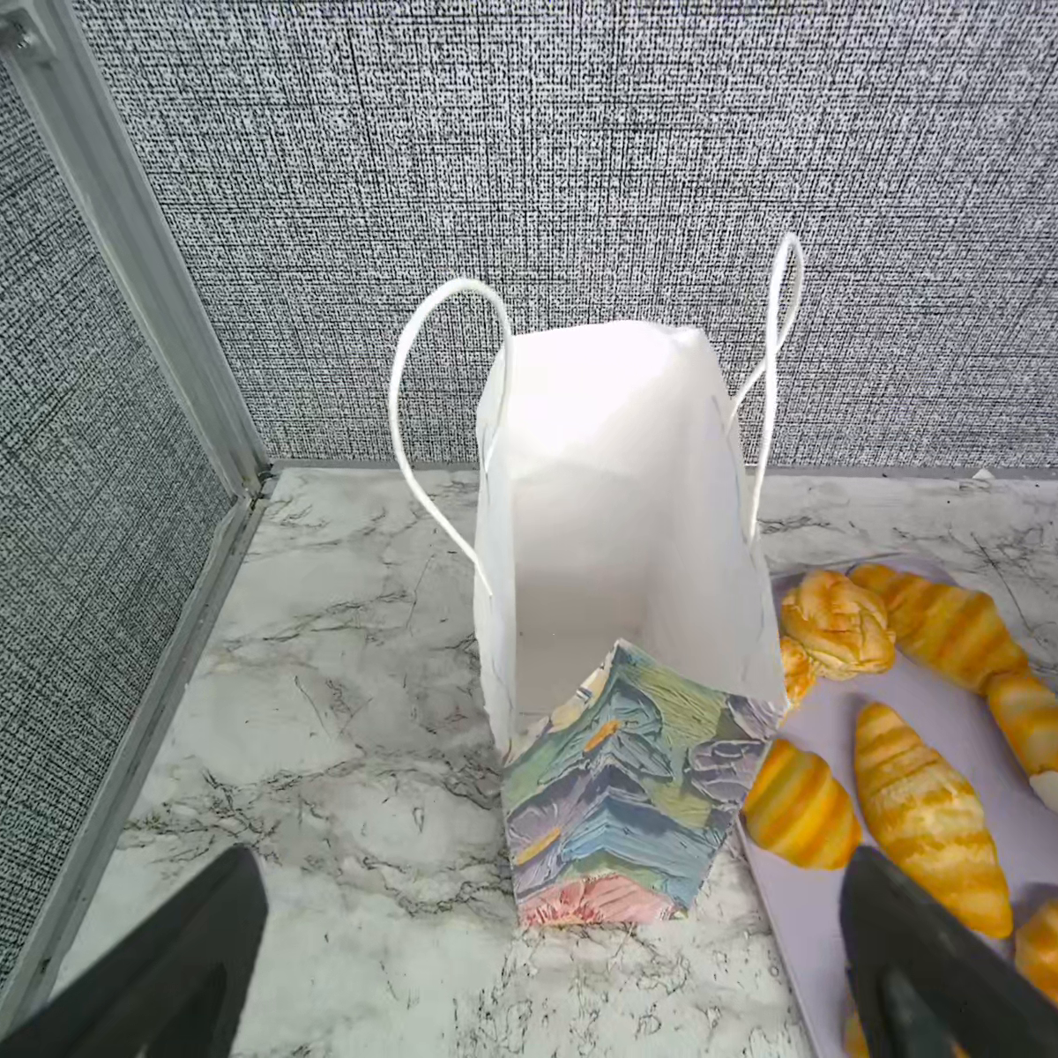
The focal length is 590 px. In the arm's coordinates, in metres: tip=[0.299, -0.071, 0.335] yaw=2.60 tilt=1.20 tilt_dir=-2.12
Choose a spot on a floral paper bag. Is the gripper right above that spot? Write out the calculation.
Floral paper bag: pixel (628, 780)
Spot straight below the gripper: (534, 1051)
Offset right in the image ≈ 0.037 m
Offset up in the image ≈ 0.068 m
Image right, in the arm's axes = (cos(yaw), sin(yaw)) = (cos(2.60), sin(2.60)) = (-0.857, 0.516)
Image up, in the arm's axes = (-sin(yaw), cos(yaw)) = (-0.516, -0.857)
Move = offset right × image right + offset up × image up = 0.037 × (-0.857, 0.516) + 0.068 × (-0.516, -0.857) = (-0.067, -0.039) m
Target = tip + move = (0.299, -0.071) + (-0.067, -0.039) = (0.232, -0.110) m
Length of the move = √((-0.067)² + (-0.039)²) = 0.078 m
Lined up (within 0.02 m)? 0.078 ≥ 0.02, so no
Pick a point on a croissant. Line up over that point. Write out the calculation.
Croissant: pixel (921, 806)
Spot straight below the gripper: (534, 1051)
Offset right in the image ≈ 0.247 m
Offset up in the image ≈ 0.109 m
Image right, in the arm's axes = (cos(yaw), sin(yaw)) = (cos(2.60), sin(2.60)) = (-0.857, 0.516)
Image up, in the arm's axes = (-sin(yaw), cos(yaw)) = (-0.516, -0.857)
Move = offset right × image right + offset up × image up = 0.247 × (-0.857, 0.516) + 0.109 × (-0.516, -0.857) = (-0.268, 0.034) m
Target = tip + move = (0.299, -0.071) + (-0.268, 0.034) = (0.031, -0.037) m
Length of the move = √((-0.268)² + 0.034²) = 0.270 m
Lined up already (within 0.02 m)? 0.270 ≥ 0.02, so no
